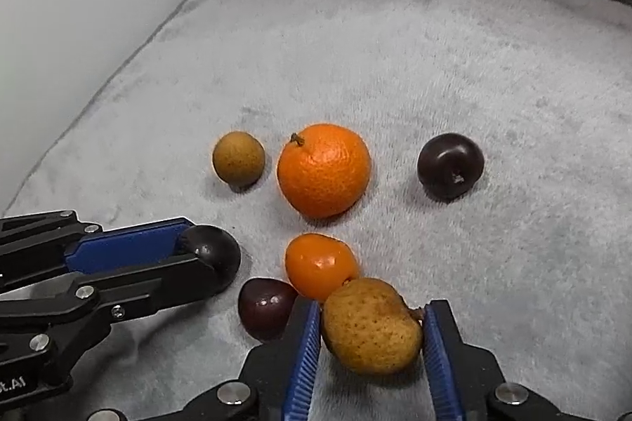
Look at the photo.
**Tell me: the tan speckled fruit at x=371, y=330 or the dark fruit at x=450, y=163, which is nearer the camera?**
The tan speckled fruit

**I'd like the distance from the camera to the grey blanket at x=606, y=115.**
15 centimetres

